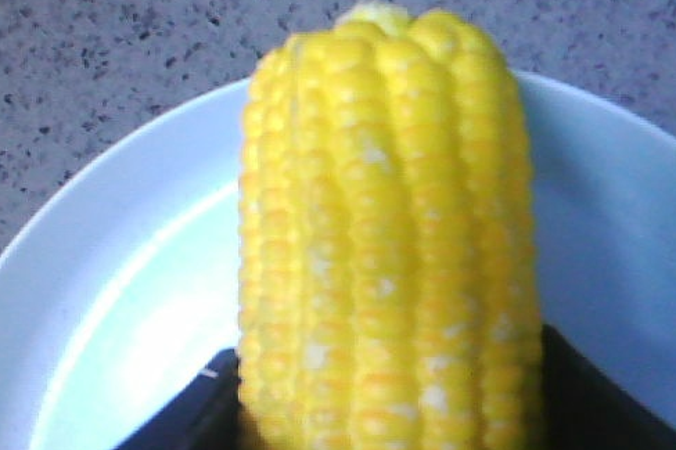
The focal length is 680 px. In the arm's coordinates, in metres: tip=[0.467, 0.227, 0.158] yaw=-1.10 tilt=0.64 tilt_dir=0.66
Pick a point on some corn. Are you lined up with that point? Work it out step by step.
Corn: at (389, 345)
Where the gripper would land if lowered vertically: (398, 395)
Error right in the image: about 0.003 m
Error up in the image: about 0.005 m
Image right, in the arm's axes = (cos(yaw), sin(yaw)) = (cos(-1.10), sin(-1.10)) = (0.454, -0.891)
Image up, in the arm's axes = (-sin(yaw), cos(yaw)) = (0.891, 0.454)
Move = error right * image right + error up * image up = 0.003 * (0.454, -0.891) + 0.005 * (0.891, 0.454) = (0.006, 0.000) m
Goal = tip + move = (0.467, 0.227) + (0.006, 0.000) = (0.473, 0.227) m
Distance to move = sqrt(0.006^2 + 0.000^2) = 0.006 m
Lined up (within 0.02 m)? 0.006 < 0.02, so yes
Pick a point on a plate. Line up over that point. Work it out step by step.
Plate: at (672, 280)
Where the gripper would land if lowered vertically: (398, 395)
Error right in the image: about 0.052 m
Error up in the image: about 0.022 m
Image right, in the arm's axes = (cos(yaw), sin(yaw)) = (cos(-1.10), sin(-1.10)) = (0.454, -0.891)
Image up, in the arm's axes = (-sin(yaw), cos(yaw)) = (0.891, 0.454)
Move = error right * image right + error up * image up = 0.052 * (0.454, -0.891) + 0.022 * (0.891, 0.454) = (0.043, -0.036) m
Goal = tip + move = (0.467, 0.227) + (0.043, -0.036) = (0.510, 0.191) m
Distance to move = sqrt(0.043^2 + (-0.036)^2) = 0.056 m
Lined up to begin with (within 0.02 m)? 0.056 >= 0.02, so no
